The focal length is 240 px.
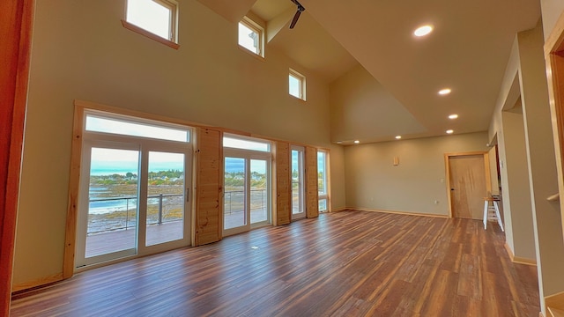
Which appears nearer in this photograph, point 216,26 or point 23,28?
point 23,28

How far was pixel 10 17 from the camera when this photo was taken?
20.4 inches

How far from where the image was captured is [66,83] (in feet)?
10.2

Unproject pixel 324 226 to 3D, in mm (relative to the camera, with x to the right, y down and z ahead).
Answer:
(1033, 1650, 5910)

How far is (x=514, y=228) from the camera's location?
11.6 feet

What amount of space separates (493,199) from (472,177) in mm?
1298

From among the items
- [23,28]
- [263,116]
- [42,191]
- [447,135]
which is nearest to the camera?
[23,28]

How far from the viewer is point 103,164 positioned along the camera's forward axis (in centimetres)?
351

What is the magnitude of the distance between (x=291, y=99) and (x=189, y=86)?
3106mm

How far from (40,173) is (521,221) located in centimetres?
630

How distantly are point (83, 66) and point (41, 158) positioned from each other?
1287mm

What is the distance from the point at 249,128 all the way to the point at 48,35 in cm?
339

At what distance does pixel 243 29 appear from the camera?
18.8ft

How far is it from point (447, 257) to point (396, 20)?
346 centimetres

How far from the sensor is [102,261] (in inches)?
135

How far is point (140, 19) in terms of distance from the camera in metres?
3.89

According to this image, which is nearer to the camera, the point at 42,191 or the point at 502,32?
the point at 502,32

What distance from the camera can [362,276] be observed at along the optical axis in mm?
3037

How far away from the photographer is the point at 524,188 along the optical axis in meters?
3.38

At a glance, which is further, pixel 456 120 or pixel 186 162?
pixel 456 120

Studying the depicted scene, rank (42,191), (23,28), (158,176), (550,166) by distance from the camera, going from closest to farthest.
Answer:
1. (23,28)
2. (550,166)
3. (42,191)
4. (158,176)

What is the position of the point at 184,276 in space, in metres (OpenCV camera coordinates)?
(-1.22, 1.48, 3.07)

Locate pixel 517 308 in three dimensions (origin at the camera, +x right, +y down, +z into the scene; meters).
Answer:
(2.25, 1.43, 2.33)
